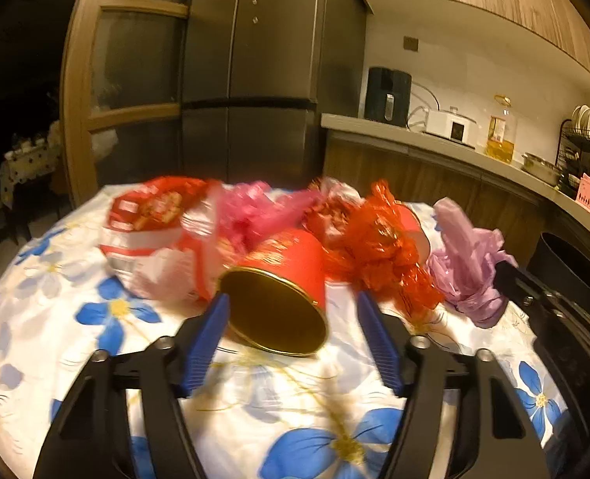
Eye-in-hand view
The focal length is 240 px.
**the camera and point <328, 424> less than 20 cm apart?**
Yes

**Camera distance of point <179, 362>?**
6.4 cm

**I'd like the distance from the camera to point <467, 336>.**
16.9 cm

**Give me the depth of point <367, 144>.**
80.5 cm

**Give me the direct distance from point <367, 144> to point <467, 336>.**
77.7 cm

